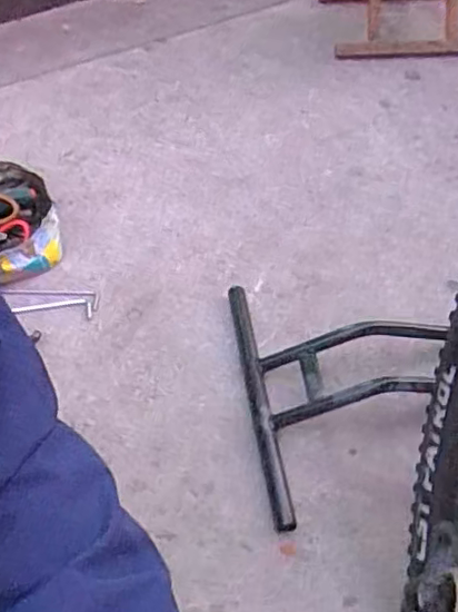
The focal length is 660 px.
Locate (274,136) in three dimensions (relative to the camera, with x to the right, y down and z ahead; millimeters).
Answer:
(77, -292, 1139)

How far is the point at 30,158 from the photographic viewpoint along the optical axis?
1.153 m

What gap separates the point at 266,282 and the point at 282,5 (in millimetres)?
725

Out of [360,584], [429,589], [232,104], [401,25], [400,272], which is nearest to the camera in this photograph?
[429,589]

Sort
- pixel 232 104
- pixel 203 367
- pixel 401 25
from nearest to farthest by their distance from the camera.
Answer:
pixel 203 367 → pixel 232 104 → pixel 401 25

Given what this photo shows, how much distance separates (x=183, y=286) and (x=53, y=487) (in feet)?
2.158

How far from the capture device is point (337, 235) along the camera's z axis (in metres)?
1.012

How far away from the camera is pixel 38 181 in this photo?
104.4 centimetres

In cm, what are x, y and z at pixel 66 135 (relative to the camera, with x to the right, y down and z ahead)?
(-29.1, -30.5, 117.1)

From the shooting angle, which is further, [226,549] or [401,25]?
[401,25]

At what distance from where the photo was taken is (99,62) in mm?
1315

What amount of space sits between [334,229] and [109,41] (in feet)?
2.227

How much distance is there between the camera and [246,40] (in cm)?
133.4

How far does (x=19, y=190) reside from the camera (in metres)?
1.030

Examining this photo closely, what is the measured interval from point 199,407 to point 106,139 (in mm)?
574

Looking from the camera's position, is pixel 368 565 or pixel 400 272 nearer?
pixel 368 565

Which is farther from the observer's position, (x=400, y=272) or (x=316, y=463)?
(x=400, y=272)

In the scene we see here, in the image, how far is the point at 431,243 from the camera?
0.982m

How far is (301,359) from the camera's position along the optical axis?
0.835m

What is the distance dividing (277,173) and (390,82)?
0.288 meters

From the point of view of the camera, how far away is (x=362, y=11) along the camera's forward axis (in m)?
1.315

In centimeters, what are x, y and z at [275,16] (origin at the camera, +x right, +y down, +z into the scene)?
(9.5, -60.3, 138.1)

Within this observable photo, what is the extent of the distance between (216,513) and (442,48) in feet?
3.083
